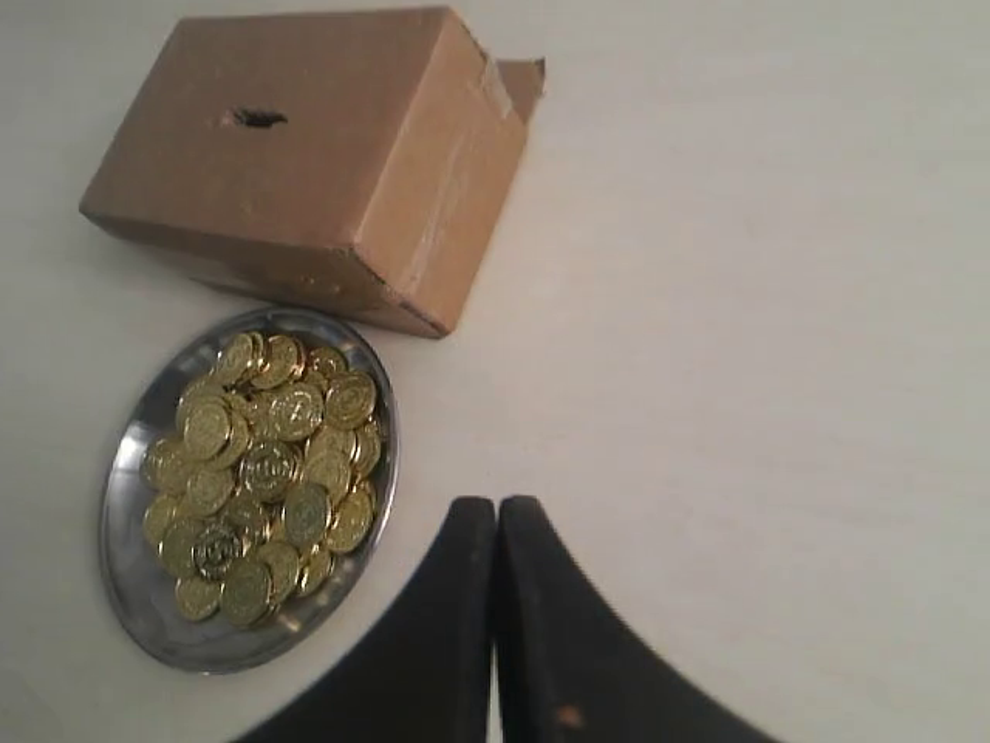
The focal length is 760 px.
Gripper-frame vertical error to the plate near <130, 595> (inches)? It's 8.5 in down in the gripper's frame.
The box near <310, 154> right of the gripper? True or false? false
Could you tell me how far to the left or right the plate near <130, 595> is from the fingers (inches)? 8.0 in to the left or so.
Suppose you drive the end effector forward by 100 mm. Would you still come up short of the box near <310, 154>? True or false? true
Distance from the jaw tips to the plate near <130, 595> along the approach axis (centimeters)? Approximately 26.1 cm.
